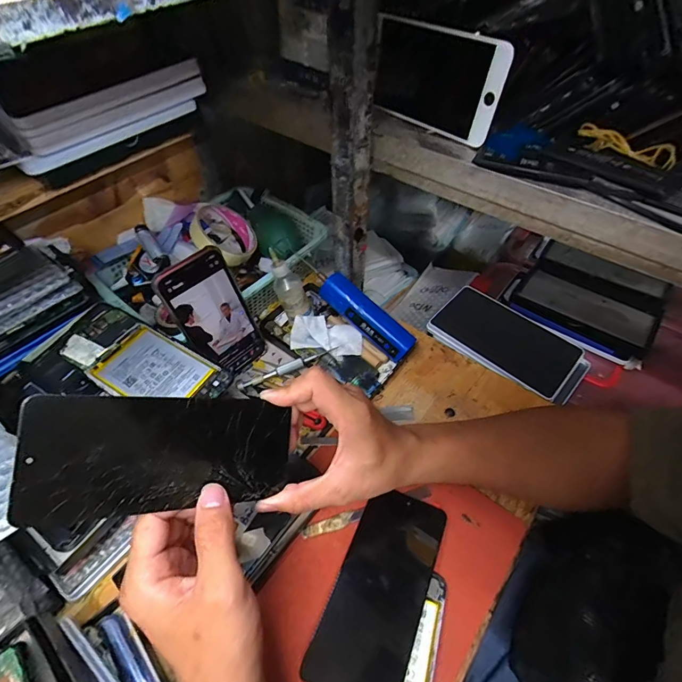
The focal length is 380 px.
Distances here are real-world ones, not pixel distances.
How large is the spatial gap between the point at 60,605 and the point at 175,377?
0.206m

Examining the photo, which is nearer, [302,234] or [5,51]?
[5,51]

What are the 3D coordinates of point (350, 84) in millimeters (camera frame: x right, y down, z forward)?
(8, -208, 310)

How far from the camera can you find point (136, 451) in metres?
0.241

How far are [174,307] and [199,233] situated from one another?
13.2 centimetres

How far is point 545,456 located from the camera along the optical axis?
0.326 metres

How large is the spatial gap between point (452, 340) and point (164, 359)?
0.348 m

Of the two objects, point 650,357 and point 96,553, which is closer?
point 96,553

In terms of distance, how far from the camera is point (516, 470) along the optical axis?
330 millimetres

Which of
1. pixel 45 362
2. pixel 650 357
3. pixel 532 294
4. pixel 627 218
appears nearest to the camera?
pixel 627 218

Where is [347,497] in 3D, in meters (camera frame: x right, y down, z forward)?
(0.005, 0.119, 0.290)

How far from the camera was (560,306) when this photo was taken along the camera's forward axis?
1.713ft

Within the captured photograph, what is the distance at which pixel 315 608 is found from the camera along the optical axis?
0.322m

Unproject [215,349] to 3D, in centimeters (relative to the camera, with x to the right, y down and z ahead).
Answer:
(-14.2, 0.9, 43.2)

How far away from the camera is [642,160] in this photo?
293 millimetres

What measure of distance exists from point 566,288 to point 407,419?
327mm

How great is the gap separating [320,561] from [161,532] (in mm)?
156

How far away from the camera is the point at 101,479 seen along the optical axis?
22.9cm

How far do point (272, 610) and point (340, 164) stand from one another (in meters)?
0.403

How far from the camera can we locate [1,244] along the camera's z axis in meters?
0.328

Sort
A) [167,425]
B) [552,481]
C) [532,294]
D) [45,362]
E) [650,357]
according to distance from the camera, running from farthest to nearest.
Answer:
1. [532,294]
2. [650,357]
3. [45,362]
4. [552,481]
5. [167,425]

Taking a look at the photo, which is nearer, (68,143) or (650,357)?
(68,143)

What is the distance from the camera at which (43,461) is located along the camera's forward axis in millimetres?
216
